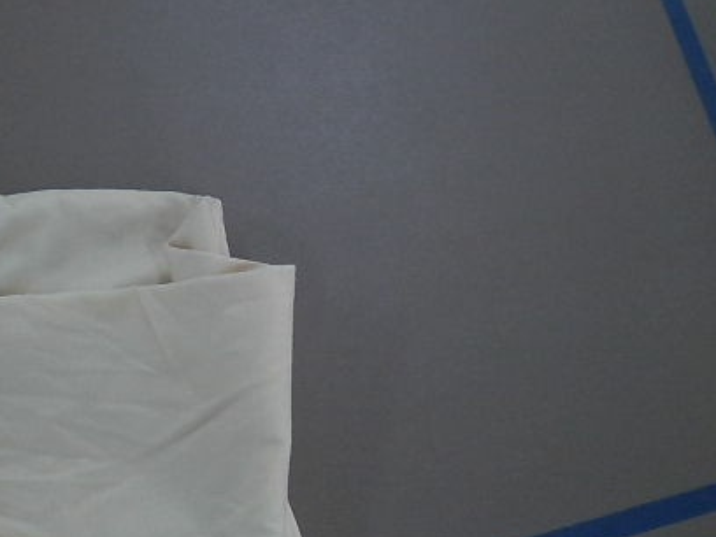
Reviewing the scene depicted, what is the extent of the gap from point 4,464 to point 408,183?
195 mm

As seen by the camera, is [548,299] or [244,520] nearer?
[244,520]

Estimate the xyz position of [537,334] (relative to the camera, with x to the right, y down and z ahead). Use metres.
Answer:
(0.072, 0.027, 0.336)

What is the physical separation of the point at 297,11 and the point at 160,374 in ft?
0.570

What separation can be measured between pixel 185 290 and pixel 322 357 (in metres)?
0.061

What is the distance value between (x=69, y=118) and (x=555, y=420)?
234 mm

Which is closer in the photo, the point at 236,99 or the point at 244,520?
the point at 244,520

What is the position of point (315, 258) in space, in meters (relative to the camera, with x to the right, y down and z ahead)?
(-0.018, -0.004, 0.334)

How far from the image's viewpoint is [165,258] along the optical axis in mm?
322

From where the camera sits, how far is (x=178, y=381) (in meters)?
0.299

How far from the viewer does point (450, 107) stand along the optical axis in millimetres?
363

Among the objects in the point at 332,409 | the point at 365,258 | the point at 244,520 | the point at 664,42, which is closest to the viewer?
the point at 244,520

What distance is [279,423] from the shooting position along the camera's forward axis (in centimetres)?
29.1

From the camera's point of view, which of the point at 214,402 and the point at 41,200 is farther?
the point at 41,200

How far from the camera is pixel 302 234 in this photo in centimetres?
33.6

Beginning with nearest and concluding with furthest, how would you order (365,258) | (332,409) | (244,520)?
(244,520)
(332,409)
(365,258)

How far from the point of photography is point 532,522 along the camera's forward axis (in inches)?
12.28

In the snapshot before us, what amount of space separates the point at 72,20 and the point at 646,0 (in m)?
0.257

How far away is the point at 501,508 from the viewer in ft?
1.024

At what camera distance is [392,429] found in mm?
316

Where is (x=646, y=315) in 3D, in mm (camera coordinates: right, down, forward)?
(118, 19, 345)

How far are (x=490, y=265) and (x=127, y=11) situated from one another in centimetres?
19.1

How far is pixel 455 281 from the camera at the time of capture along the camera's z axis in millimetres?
338
